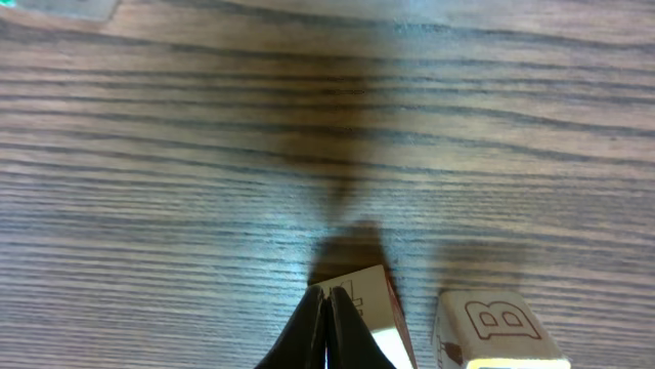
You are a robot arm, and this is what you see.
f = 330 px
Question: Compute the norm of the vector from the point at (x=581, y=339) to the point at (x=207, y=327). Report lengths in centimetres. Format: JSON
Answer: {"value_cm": 14.9}

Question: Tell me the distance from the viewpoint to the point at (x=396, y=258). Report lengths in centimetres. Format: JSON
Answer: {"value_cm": 11.9}

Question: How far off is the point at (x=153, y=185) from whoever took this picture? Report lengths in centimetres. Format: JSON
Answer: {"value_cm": 11.2}

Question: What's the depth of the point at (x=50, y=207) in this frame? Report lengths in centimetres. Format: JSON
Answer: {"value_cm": 11.7}

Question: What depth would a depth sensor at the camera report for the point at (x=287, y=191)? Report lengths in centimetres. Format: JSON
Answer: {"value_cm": 11.1}

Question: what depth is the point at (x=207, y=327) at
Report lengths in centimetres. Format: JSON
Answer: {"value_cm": 13.5}

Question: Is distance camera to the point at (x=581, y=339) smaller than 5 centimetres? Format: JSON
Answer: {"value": false}

